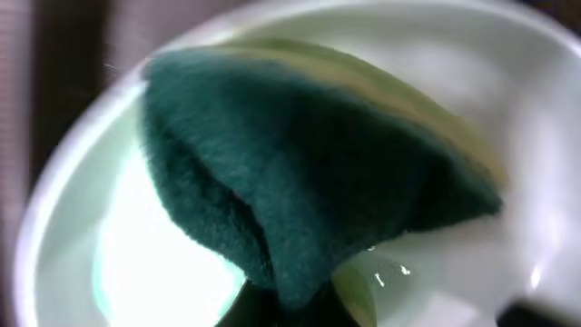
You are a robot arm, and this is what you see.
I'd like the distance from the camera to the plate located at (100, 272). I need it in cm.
Close to 9.6 centimetres.

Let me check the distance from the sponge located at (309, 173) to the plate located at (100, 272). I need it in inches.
approx 3.0 inches

